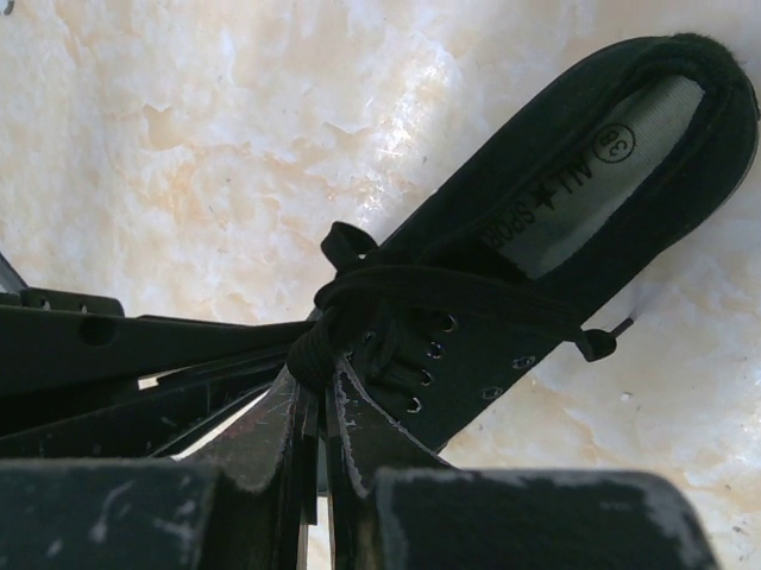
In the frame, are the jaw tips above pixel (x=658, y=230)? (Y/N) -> N
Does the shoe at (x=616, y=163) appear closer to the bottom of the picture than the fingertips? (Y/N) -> N
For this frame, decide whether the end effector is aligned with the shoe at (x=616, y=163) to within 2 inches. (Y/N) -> N
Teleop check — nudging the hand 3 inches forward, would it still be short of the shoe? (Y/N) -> N
